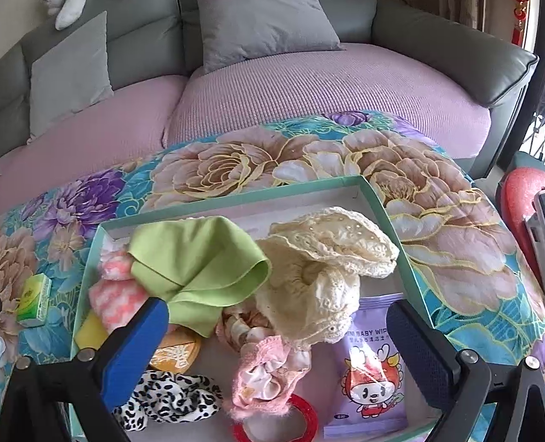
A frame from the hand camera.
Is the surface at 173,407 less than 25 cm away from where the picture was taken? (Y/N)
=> Y.
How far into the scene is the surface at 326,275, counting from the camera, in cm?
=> Roughly 15.7 cm.
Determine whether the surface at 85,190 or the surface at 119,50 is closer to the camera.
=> The surface at 85,190.
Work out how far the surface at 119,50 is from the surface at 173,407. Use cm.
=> Roughly 103.7 cm.
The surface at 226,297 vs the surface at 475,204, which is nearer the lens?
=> The surface at 226,297.
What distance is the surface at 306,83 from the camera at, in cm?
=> Roughly 48.6 cm.
